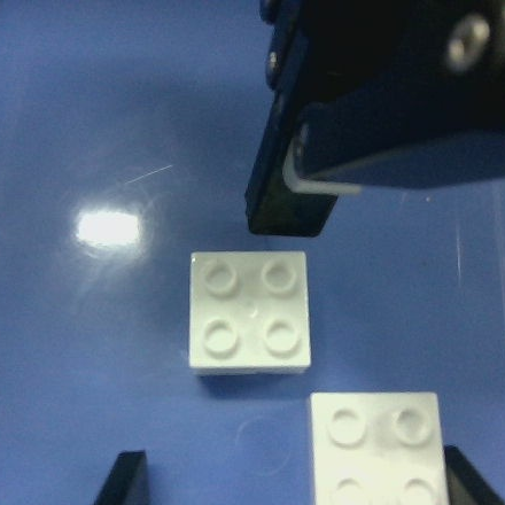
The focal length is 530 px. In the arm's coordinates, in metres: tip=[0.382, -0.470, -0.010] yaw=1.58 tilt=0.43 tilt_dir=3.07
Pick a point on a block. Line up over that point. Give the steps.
Block: pixel (248, 295)
Where the gripper would land: (286, 467)
Error right in the picture ≈ -0.011 m
Error up in the picture ≈ 0.045 m
Picture right, in the arm's axes = (cos(yaw), sin(yaw)) = (cos(1.58), sin(1.58)) = (-0.009, 1.000)
Picture up, in the arm's axes = (-sin(yaw), cos(yaw)) = (-1.000, -0.009)
Move = error right × picture right + error up × picture up = -0.011 × (-0.009, 1.000) + 0.045 × (-1.000, -0.009) = (-0.045, -0.011) m
Target = tip + move = (0.382, -0.470) + (-0.045, -0.011) = (0.337, -0.481) m
Distance to move = √((-0.045)² + (-0.011)²) = 0.046 m
Lined up before the move (within 0.02 m)? 0.046 ≥ 0.02, so no
